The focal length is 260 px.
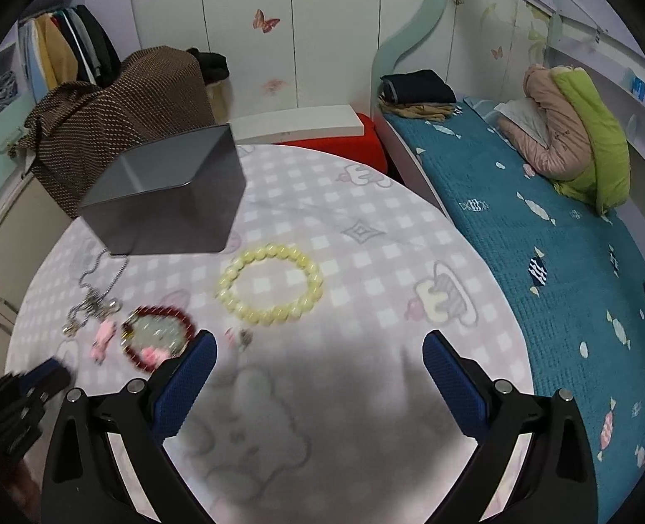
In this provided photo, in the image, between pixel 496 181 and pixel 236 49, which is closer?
pixel 496 181

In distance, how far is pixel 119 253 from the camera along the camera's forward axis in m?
0.198

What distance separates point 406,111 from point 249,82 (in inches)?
29.71

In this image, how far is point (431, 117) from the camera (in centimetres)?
92.2

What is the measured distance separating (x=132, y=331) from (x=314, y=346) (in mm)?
137

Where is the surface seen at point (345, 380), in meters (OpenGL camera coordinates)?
(0.013, -0.067, -0.136)

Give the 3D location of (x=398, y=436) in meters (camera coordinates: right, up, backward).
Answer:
(0.042, -0.095, -0.113)

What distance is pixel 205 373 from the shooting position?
0.310 feet

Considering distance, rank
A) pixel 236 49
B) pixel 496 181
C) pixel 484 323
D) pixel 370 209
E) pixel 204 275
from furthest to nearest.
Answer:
pixel 236 49
pixel 496 181
pixel 370 209
pixel 204 275
pixel 484 323

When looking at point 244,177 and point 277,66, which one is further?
point 277,66

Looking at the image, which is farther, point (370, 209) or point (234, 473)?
point (370, 209)

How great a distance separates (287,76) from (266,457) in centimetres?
134.9

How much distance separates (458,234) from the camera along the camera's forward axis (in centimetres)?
19.5

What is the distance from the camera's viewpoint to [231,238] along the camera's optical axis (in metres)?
0.204

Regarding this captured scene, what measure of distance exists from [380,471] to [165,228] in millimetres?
217

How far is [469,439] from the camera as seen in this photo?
10.5 cm

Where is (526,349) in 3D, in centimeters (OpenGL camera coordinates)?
(14.4, -6.2, -13.2)

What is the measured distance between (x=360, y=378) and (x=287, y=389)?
42mm

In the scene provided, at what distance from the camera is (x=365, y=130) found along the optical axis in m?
1.041

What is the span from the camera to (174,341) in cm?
14.5

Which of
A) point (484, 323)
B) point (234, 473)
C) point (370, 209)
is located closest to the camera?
point (234, 473)

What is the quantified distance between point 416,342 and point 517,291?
495 mm

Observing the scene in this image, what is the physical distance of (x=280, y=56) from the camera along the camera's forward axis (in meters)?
0.910
